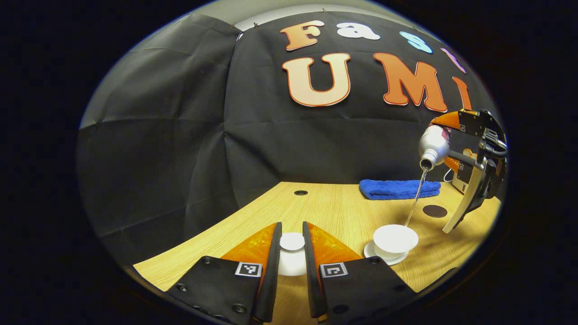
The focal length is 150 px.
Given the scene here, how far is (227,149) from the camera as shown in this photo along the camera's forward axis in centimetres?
68.6

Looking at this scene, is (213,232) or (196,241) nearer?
(196,241)

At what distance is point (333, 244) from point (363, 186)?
52.8 centimetres

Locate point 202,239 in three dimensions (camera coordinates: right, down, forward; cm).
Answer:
(-18.7, 18.2, 23.1)

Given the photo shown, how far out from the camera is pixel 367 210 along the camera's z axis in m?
0.38

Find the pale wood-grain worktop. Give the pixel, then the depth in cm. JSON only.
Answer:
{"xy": [334, 210], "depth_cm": 41.1}

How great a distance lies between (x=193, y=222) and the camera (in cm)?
44.1

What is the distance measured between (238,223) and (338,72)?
750mm

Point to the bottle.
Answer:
[433, 146]

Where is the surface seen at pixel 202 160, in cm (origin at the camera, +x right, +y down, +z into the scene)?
(-36.3, -2.6, 52.5)

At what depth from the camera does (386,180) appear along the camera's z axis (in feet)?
1.86

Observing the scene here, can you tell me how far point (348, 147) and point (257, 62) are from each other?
0.70 m

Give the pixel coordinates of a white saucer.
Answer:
(387,257)

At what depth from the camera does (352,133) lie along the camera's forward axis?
1.851ft

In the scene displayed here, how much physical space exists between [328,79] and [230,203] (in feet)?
2.79

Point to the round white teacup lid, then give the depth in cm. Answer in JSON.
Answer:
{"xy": [291, 243], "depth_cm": 10.5}

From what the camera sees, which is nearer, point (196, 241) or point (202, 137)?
point (196, 241)

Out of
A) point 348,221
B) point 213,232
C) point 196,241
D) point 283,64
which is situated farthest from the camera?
point 283,64

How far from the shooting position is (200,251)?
0.19 metres

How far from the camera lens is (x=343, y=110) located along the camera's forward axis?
54.5 centimetres

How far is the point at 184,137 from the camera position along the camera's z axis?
16.75 inches
